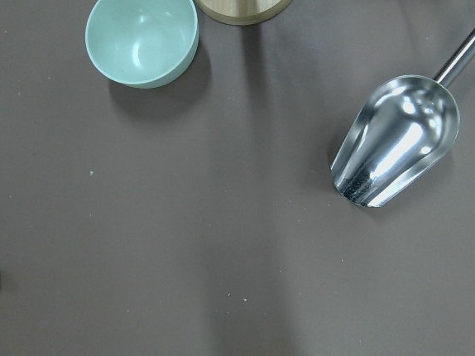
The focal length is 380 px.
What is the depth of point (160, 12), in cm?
47.6
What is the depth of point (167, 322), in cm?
44.3
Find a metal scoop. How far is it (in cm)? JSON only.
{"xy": [404, 129], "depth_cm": 41.1}
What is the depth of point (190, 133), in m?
0.470
